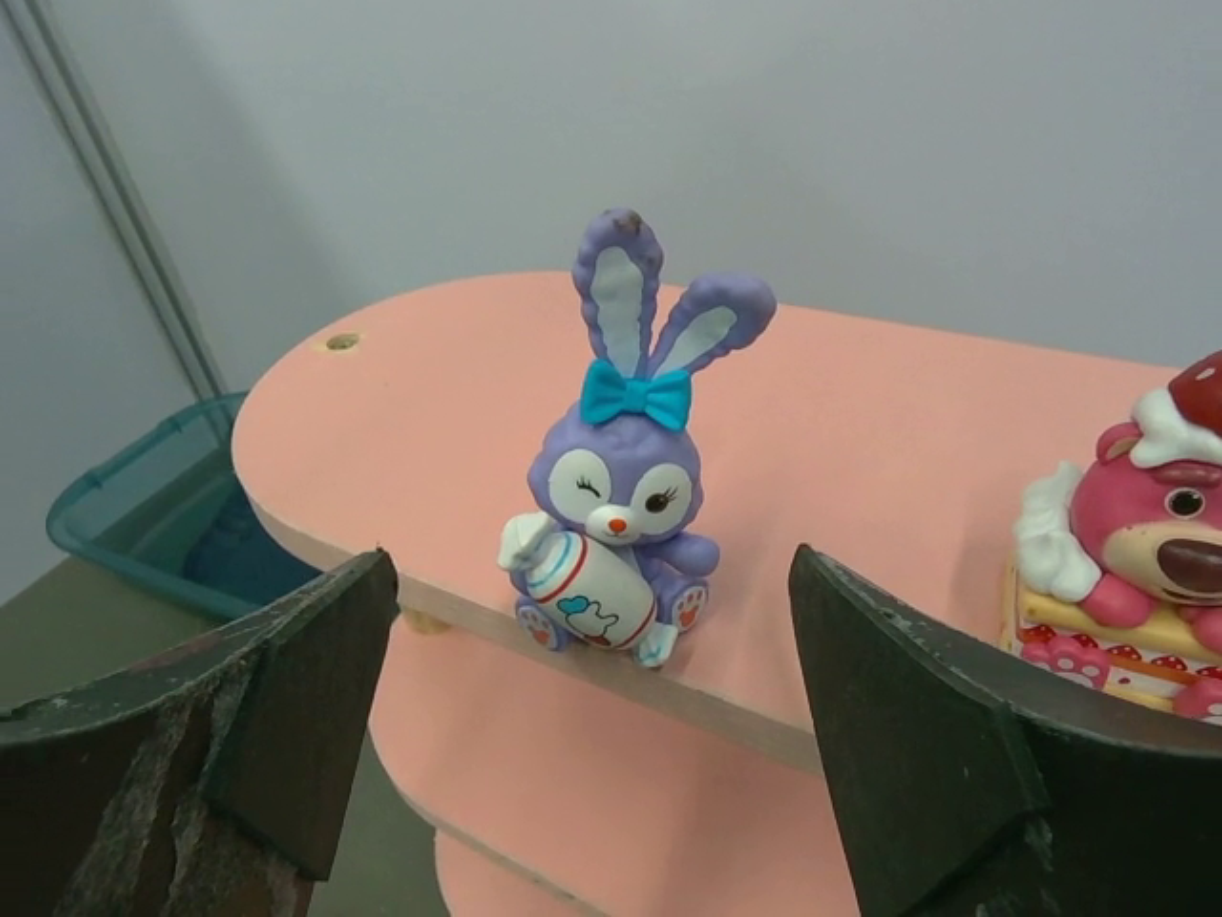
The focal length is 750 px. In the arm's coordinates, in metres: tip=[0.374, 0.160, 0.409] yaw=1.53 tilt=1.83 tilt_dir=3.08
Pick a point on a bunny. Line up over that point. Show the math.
Bunny: at (613, 478)
Spot straight below the gripper: (592, 566)
Error right in the picture ≈ 0.006 m
Error up in the picture ≈ 0.009 m
Picture right, in the arm's axes = (cos(yaw), sin(yaw)) = (cos(1.53), sin(1.53)) = (0.041, 0.999)
Picture up, in the arm's axes = (-sin(yaw), cos(yaw)) = (-0.999, 0.041)
Move = error right × picture right + error up × picture up = 0.006 × (0.041, 0.999) + 0.009 × (-0.999, 0.041) = (-0.009, 0.006) m
Target = tip + move = (0.374, 0.160) + (-0.009, 0.006) = (0.365, 0.166) m
Length of the move = √((-0.009)² + 0.006²) = 0.011 m
Lined up before moving (within 0.02 m)? 0.011 < 0.02, so yes
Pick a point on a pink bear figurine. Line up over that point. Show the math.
Pink bear figurine: at (1117, 539)
Spot straight below the gripper: (592, 566)
Error right in the picture ≈ 0.096 m
Error up in the picture ≈ -0.009 m (measured parallel to the ground, though from here the point appears above the landing spot)
Picture right, in the arm's axes = (cos(yaw), sin(yaw)) = (cos(1.53), sin(1.53)) = (0.041, 0.999)
Picture up, in the arm's axes = (-sin(yaw), cos(yaw)) = (-0.999, 0.041)
Move = error right × picture right + error up × picture up = 0.096 × (0.041, 0.999) + (-0.009) × (-0.999, 0.041) = (0.013, 0.096) m
Target = tip + move = (0.374, 0.160) + (0.013, 0.096) = (0.387, 0.256) m
Length of the move = √(0.013² + 0.096²) = 0.097 m
Lined up before moving (within 0.02 m)? 0.097 ≥ 0.02, so no
